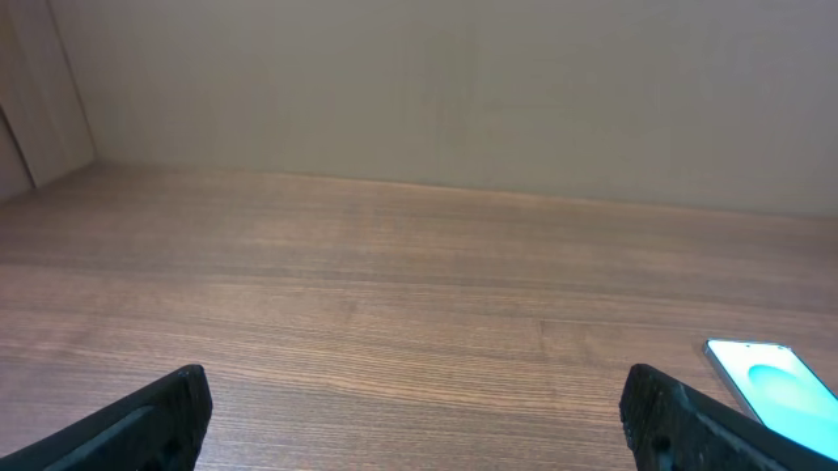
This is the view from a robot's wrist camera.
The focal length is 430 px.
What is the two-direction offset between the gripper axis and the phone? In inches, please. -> 10.6 inches to the right, 6.7 inches down
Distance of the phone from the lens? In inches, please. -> 12.3 inches
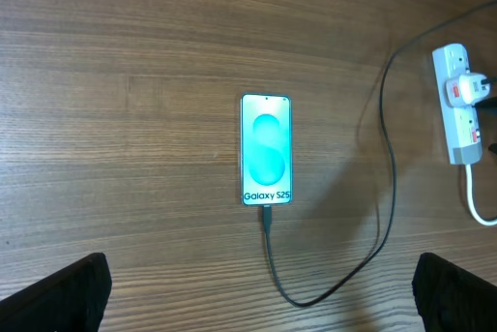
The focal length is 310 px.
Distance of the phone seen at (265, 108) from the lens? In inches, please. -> 16.5 inches
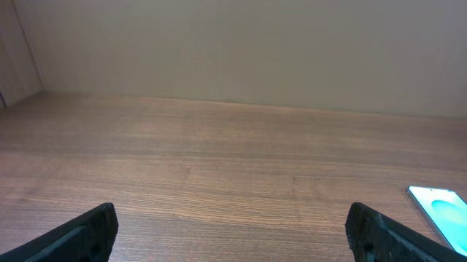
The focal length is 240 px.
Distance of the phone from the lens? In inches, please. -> 13.3 inches
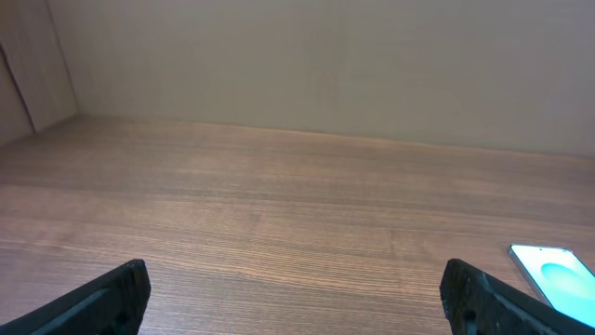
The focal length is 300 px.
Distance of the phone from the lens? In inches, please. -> 12.4 inches
